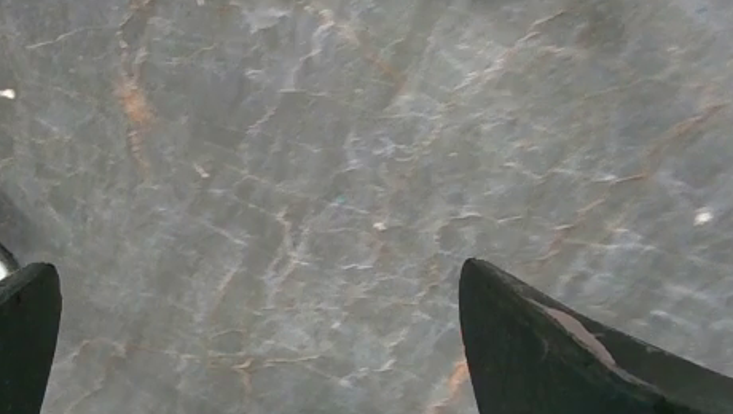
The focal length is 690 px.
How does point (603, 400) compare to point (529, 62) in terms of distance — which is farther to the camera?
point (529, 62)

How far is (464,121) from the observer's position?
23.2cm

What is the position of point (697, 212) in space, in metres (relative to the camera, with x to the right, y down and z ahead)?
(0.105, 0.001, 0.239)

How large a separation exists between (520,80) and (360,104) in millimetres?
51

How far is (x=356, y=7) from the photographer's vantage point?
0.21m

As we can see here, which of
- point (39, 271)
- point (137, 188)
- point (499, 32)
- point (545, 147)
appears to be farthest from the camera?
point (137, 188)

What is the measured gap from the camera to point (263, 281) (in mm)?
297

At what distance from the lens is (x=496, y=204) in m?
0.25

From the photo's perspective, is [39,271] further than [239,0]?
No

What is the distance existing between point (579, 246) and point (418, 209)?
57 millimetres

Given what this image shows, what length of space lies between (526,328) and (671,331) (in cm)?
18.3

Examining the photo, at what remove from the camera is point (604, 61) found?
21.2 centimetres

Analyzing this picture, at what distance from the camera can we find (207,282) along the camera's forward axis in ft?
1.00

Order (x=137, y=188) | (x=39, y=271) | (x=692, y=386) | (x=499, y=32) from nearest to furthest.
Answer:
(x=692, y=386) < (x=39, y=271) < (x=499, y=32) < (x=137, y=188)

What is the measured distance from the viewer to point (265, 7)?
0.22 meters

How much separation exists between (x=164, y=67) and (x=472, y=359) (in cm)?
15.4

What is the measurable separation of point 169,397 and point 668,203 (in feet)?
0.87

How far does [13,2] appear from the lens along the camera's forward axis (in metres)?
0.23

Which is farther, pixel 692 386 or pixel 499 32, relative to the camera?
pixel 499 32

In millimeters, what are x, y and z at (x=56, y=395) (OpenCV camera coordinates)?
(-185, 113, 391)

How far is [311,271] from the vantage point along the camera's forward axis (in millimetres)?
288

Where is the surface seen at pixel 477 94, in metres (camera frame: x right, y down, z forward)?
(0.034, -0.036, 0.225)

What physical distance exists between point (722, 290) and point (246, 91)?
178 mm
